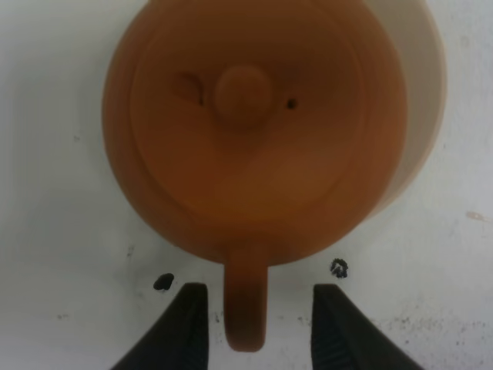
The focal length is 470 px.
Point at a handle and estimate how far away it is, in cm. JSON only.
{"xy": [245, 270], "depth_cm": 12.4}
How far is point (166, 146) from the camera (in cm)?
11.8
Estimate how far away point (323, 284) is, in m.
0.117
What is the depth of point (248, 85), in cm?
11.1
